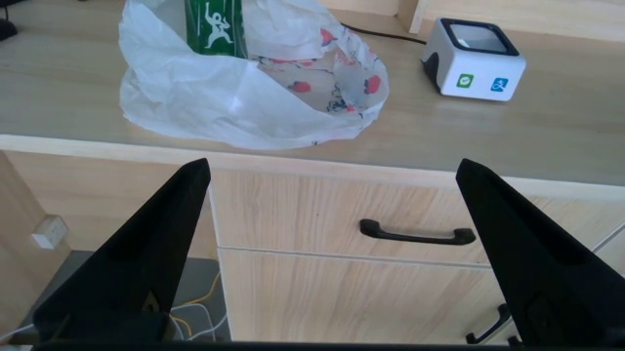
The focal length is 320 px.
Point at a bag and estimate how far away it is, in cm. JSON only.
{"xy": [294, 97], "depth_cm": 21.7}
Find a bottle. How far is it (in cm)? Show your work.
Location: (216, 37)
Endpoints: (187, 29), (243, 29)
Span in the image = 243 - 187 = 56 px
True span ~ 5.8 cm
Distance from the camera = focal length * true span / span in the image = 320 * 5.8 / 56 = 33.1 cm
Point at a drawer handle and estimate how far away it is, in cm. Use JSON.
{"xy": [463, 238], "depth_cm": 34.8}
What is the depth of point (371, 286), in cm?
43.2
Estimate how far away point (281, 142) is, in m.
0.27
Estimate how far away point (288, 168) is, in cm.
28.8
